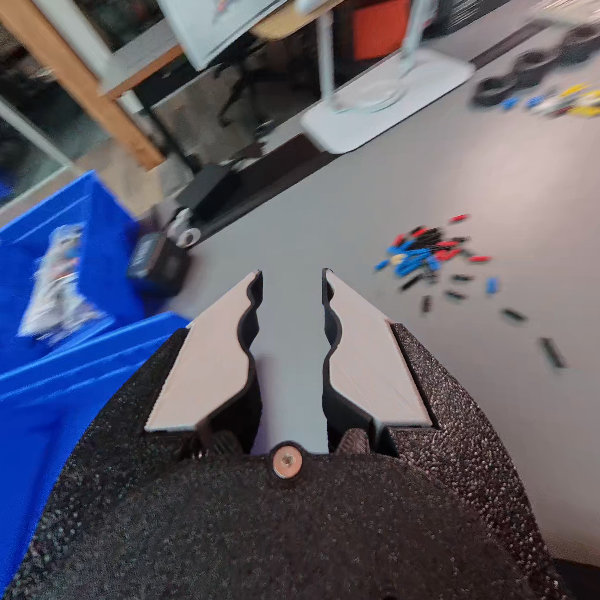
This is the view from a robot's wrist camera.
Can you tell how far point (445, 316) is from the camera?
23.5 cm
Give me the range from the camera to point (447, 308).
23.8 cm
what depth is point (505, 27) at
38.7 cm
Tell me how far into the scene point (105, 111) sits, measured from the camera.
178.7 cm
Between point (534, 215) and point (214, 140), which is at greater depth?
Point (214, 140)
